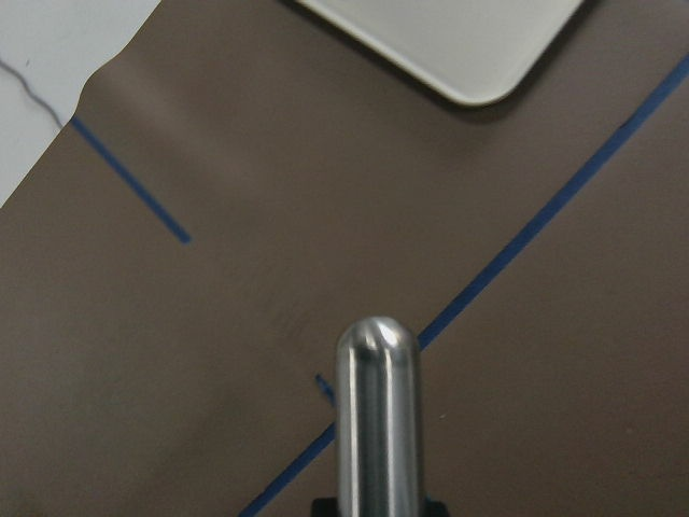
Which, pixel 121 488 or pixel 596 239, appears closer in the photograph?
pixel 596 239

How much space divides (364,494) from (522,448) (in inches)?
11.06

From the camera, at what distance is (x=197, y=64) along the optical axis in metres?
0.460

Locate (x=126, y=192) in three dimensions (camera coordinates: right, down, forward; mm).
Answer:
(-205, -65, 469)

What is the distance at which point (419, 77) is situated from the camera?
0.393 metres

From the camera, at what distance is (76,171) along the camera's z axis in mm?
491

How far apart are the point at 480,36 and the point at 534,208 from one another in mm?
140

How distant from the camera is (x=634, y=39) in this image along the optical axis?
351 millimetres

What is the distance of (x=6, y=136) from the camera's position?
1.721 feet

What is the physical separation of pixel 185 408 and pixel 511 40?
1.299ft

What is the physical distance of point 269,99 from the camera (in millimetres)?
433

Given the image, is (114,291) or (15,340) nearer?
(114,291)

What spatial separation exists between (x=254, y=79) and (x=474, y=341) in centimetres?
28.9

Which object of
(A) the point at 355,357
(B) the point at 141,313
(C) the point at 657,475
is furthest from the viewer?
(B) the point at 141,313

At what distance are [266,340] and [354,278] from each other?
0.091 metres

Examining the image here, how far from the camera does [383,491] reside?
0.348ft

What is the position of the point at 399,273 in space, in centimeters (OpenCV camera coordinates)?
(4.2, 0.9, 38.5)

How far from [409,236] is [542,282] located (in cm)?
10.1

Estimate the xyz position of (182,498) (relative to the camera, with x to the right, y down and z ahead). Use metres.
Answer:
(-0.138, 0.200, 0.423)

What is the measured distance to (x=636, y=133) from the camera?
13.59 inches

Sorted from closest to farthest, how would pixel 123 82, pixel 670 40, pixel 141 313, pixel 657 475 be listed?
pixel 657 475 → pixel 670 40 → pixel 141 313 → pixel 123 82

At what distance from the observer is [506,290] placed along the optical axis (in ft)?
1.184
